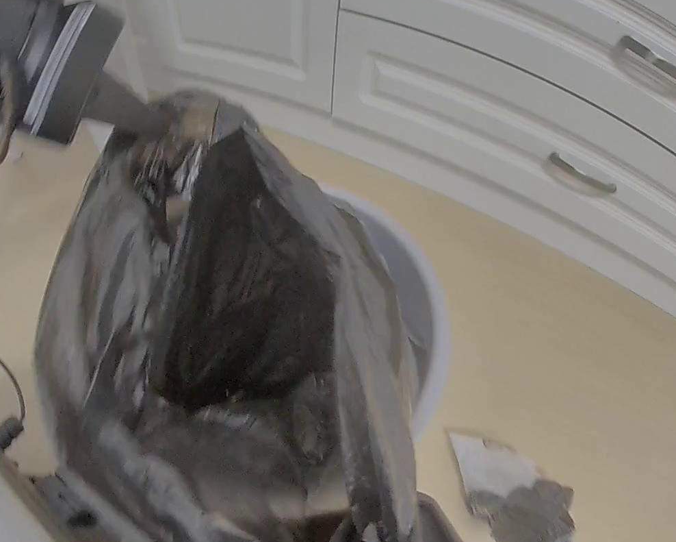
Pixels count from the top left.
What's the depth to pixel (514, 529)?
0.231 m
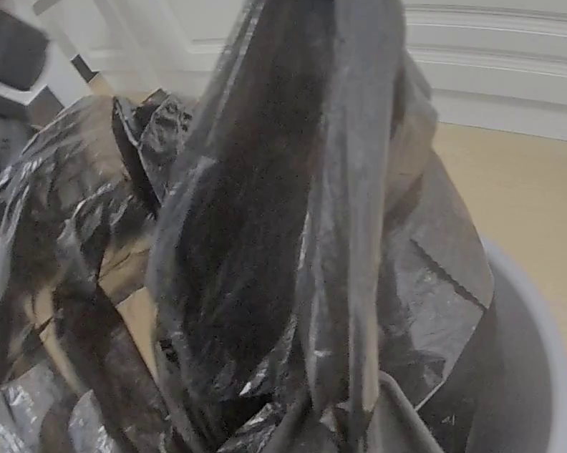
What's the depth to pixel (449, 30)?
0.385 m
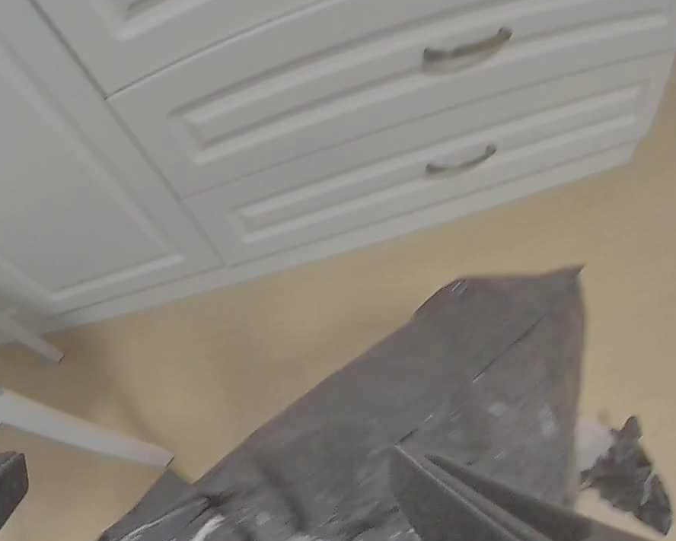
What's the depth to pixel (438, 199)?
0.655 m
